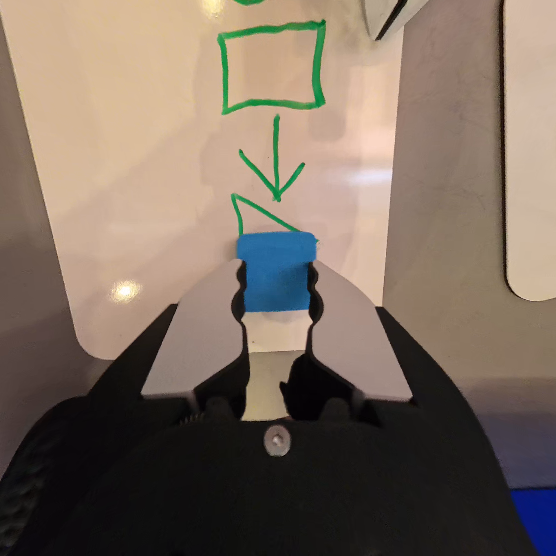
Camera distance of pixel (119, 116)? 14.2 cm
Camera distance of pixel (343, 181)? 16.0 cm
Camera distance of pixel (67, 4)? 12.9 cm
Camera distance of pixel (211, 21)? 13.5 cm
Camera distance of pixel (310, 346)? 7.7 cm
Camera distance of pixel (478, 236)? 17.6 cm
